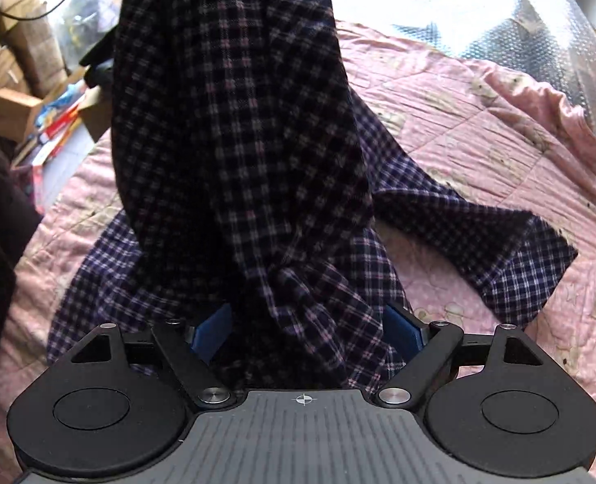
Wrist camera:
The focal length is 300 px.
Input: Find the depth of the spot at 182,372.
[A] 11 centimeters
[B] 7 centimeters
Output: [B] 7 centimeters
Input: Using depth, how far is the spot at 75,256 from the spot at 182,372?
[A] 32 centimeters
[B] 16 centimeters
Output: [A] 32 centimeters
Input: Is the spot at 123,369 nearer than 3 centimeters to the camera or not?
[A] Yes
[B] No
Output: [B] No
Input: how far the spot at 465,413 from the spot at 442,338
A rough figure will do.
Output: 4 centimeters
